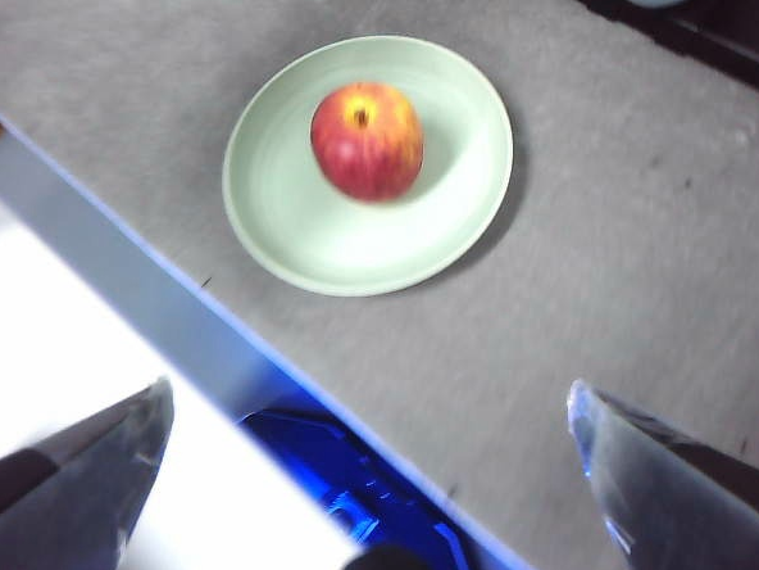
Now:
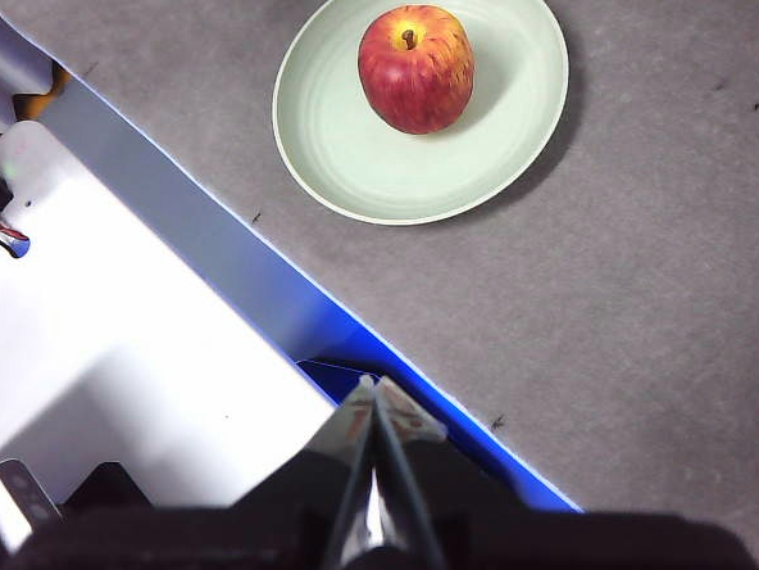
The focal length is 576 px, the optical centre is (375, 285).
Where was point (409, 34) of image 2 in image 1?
[361, 113]
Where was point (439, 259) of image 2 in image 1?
[392, 327]
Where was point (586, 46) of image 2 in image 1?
[529, 123]
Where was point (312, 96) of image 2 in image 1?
[264, 162]
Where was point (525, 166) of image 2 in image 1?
[474, 237]
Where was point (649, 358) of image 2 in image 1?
hidden
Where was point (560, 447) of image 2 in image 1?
[515, 519]
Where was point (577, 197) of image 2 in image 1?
[524, 266]
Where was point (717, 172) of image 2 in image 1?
[653, 245]
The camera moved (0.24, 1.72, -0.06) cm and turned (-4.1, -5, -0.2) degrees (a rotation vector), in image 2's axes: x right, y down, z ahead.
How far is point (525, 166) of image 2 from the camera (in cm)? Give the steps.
In image 1: (474, 237)
Lens distortion: small
Without the rotation = (474, 237) rotated by (4.1, 5, 0.2) degrees = (528, 194)
Parallax in y = 194 − 166 = 28 px
Pixels from centre = 194 − 285 = -91 px
Depth = (focal length × move down − pixels from centre × move ahead) / parallax = (576 × 1.72 − (-91) × (-0.06)) / 28 = (990.72 − 5.46) / 28 = 985.26 / 28 = 35.2 cm
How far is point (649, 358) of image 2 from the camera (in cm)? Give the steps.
In image 1: hidden, so can't triangulate
Depth by eye ≈ 33.0 cm
